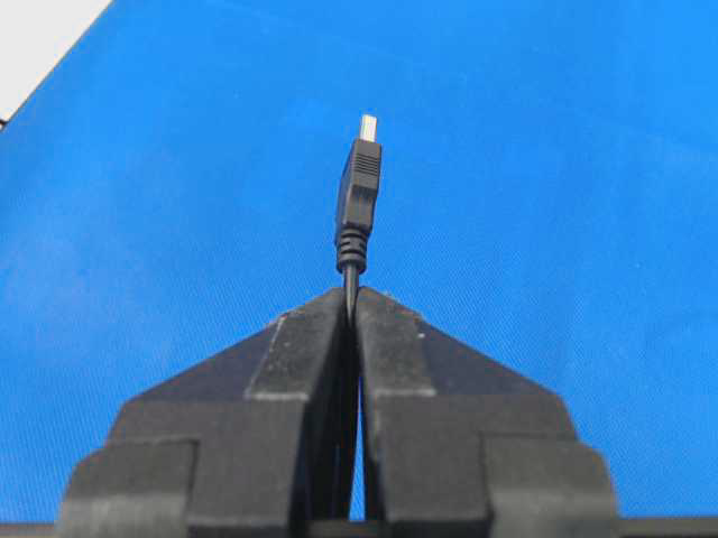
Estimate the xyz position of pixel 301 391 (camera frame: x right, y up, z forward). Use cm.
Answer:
(-0.7, -1.5, 9.9)

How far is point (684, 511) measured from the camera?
0.784ft

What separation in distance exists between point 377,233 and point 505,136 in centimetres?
8.2

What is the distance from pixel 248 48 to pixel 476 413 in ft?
0.96

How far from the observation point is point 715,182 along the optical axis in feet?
1.05

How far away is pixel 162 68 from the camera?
33.4cm

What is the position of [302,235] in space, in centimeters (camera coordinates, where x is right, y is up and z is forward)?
(-2.0, 1.7, 28.7)

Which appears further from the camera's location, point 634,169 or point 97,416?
point 634,169

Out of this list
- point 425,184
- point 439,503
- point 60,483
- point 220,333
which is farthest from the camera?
point 425,184

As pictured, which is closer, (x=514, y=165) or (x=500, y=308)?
(x=500, y=308)

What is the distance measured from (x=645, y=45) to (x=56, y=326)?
1.009 feet

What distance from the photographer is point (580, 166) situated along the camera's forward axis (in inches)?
12.56

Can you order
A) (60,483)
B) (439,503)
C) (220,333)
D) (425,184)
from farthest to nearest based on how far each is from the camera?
1. (425,184)
2. (220,333)
3. (60,483)
4. (439,503)

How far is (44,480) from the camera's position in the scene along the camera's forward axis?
0.23 meters

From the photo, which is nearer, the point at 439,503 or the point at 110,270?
the point at 439,503

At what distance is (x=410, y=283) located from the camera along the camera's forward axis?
27.9 centimetres

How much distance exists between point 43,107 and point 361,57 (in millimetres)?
145

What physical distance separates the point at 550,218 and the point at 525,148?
3.9 cm

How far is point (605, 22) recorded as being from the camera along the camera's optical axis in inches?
14.83

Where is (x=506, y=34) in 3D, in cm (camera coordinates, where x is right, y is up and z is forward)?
(7.6, 12.3, 36.6)

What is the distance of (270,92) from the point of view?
1.084 ft

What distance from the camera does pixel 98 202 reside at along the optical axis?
0.29 meters

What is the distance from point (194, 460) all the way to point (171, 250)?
0.685 ft
